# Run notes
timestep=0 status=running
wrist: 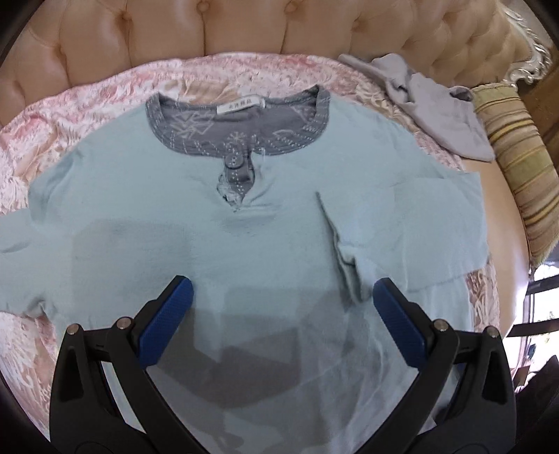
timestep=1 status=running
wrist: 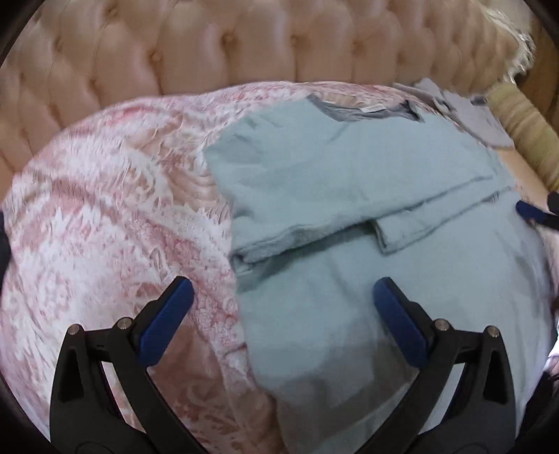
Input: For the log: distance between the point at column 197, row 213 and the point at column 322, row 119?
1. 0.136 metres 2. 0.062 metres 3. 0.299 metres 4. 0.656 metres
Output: 1.
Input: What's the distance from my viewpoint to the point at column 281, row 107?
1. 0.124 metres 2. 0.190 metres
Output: 2.
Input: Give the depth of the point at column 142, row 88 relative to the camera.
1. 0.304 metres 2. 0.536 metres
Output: 1.
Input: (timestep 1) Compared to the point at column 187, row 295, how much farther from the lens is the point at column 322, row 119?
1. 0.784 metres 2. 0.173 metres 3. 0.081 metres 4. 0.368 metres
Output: 3.
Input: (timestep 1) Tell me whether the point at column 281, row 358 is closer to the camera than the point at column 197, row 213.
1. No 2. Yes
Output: 2.
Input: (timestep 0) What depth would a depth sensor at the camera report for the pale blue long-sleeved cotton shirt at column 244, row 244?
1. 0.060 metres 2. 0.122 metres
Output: 2.
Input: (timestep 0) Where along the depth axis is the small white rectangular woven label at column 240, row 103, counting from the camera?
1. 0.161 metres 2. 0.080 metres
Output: 1.
